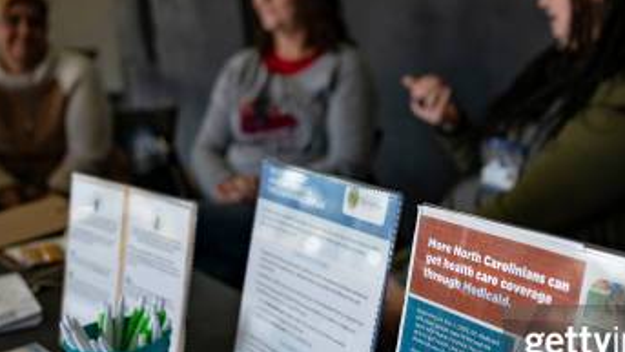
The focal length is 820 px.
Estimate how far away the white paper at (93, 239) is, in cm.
118.1
